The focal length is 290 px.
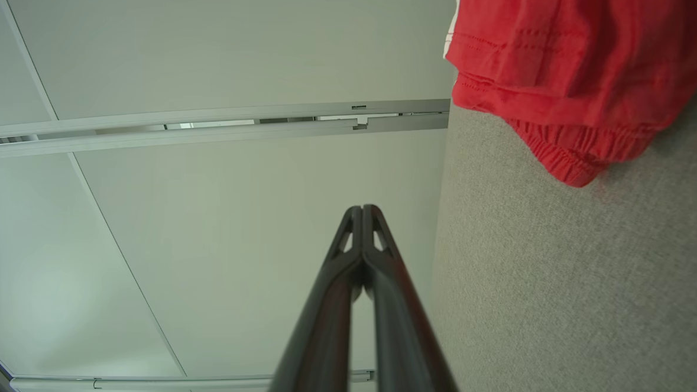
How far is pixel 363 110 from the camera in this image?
63.3 centimetres

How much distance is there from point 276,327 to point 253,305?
0.400 feet

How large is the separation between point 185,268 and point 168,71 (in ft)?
1.74

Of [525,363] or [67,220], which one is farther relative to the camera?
[67,220]

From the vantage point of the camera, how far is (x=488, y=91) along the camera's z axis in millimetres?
167

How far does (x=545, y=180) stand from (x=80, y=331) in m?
1.37

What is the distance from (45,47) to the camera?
0.55 meters

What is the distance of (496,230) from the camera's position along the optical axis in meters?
0.28

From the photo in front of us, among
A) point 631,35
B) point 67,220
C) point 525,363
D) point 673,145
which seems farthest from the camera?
point 67,220

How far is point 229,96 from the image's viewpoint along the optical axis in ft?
2.01

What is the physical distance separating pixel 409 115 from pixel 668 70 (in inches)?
22.29

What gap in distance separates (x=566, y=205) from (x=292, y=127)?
0.55 m

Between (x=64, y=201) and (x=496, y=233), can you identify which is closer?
(x=496, y=233)

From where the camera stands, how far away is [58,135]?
0.64m

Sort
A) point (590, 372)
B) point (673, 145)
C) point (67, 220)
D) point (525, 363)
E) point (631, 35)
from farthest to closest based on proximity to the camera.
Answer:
1. point (67, 220)
2. point (525, 363)
3. point (590, 372)
4. point (673, 145)
5. point (631, 35)

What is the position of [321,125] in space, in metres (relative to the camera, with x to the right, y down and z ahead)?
(-0.059, -0.158, 0.643)

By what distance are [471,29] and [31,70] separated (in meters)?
0.86

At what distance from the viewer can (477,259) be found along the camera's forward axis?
1.070ft

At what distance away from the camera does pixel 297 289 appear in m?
0.87

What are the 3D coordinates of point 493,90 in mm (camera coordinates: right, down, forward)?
(82, -60, 161)

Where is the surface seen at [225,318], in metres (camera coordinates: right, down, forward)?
(-0.391, 0.391, 0.935)

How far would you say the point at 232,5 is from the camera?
53.3 centimetres

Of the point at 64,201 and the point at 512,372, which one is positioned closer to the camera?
the point at 512,372
